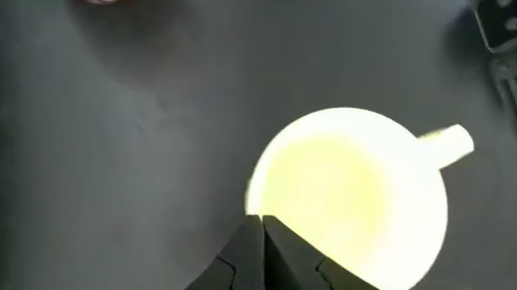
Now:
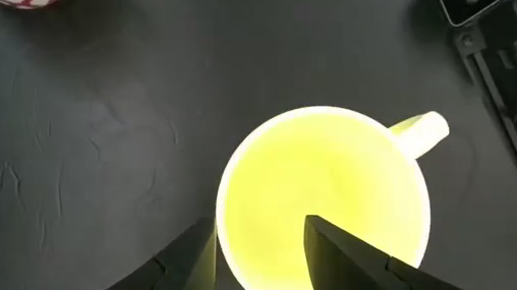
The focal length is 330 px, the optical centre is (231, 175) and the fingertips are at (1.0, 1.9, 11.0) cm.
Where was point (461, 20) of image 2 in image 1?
[497, 45]
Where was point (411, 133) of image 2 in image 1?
[437, 143]
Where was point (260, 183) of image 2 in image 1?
[287, 181]
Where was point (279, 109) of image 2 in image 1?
[311, 109]
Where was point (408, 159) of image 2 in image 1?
[431, 165]
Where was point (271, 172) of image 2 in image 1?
[298, 170]
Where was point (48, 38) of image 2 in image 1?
[107, 30]
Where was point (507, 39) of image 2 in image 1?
out of view
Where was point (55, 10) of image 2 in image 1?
[116, 5]
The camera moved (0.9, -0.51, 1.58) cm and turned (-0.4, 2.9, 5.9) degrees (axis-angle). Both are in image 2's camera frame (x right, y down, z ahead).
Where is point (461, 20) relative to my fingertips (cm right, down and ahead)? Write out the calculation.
Match in image 1: (497, 45)
Lens distortion: small
Corrected for the turn = (497, 45) rotated by (0.4, -2.9, -5.9) degrees = (457, 22)
Parallax in x = 457 − 461 = -4 px, too small to triangulate
Depth by eye ≈ 23.7 cm
Right of the camera ≈ 16.7 cm
Down from the camera ≈ -11.2 cm
From the fingertips = (right, down, depth) − fingertips = (16.7, -11.2, 23.7) − (1.0, 1.9, 11.0) = (15.7, -13.1, 12.7) cm
Between the fingers? no
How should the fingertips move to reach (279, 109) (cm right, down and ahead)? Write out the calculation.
Match in image 1: (311, 109)
Lens distortion: small
Corrected for the turn = (311, 109) rotated by (0.4, -2.9, -5.9) degrees = (286, 100)
Parallax in y = 100 − 109 = -9 px, too small to triangulate
Depth by eye ≈ 23.2 cm
Right of the camera = (x − centre x) × depth ÷ focal length = (279 − 231) × 23.2 ÷ 330 = 3.4 cm
Down from the camera = (y − centre y) × depth ÷ focal length = (109 − 175) × 23.2 ÷ 330 = -4.6 cm
From the fingertips = (right, down, depth) − fingertips = (3.4, -4.6, 23.2) − (1.0, 1.9, 11.0) = (2.4, -6.5, 12.2) cm
Between the fingers? no
